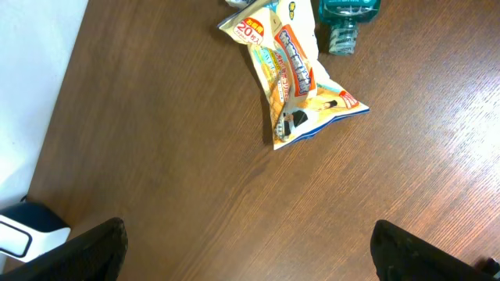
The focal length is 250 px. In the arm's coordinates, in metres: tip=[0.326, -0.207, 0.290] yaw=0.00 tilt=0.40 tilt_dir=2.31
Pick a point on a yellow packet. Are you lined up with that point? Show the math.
Yellow packet: at (271, 26)
Where the gripper would land: (301, 141)
Offset right in the image ≈ -0.038 m
Offset up in the image ≈ 0.141 m
Image right, in the arm's axes = (cos(yaw), sin(yaw)) = (cos(0.00), sin(0.00)) = (1.000, 0.000)
Image up, in the arm's axes = (-sin(yaw), cos(yaw)) = (0.000, 1.000)
Move = offset right × image right + offset up × image up = -0.038 × (1.000, 0.000) + 0.141 × (0.000, 1.000) = (-0.038, 0.141) m
Target = tip + move = (0.326, -0.207) + (-0.038, 0.141) = (0.288, -0.066) m
Distance to move = √((-0.038)² + 0.141²) = 0.146 m
Lined up (within 0.02 m)? 0.146 ≥ 0.02, so no
